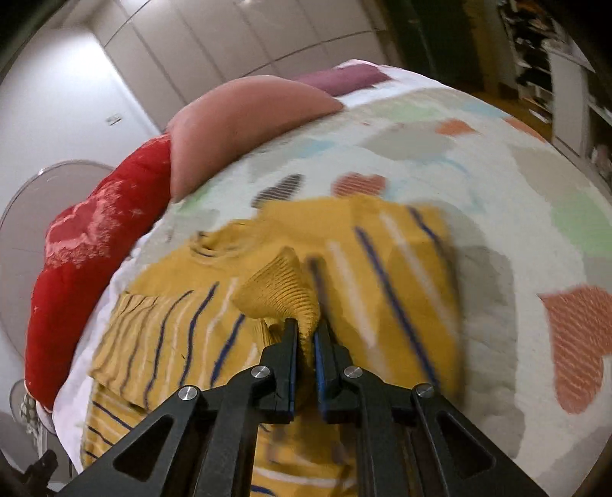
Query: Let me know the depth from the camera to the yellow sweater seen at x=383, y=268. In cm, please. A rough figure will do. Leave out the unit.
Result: 14
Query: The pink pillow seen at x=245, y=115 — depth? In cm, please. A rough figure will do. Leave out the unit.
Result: 40
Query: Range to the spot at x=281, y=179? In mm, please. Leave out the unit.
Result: 323
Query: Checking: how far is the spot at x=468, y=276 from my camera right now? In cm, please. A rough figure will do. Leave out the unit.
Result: 13
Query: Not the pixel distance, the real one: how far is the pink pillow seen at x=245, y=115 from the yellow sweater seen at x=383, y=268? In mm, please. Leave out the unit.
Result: 435
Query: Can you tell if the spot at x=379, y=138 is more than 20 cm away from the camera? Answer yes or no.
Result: Yes.
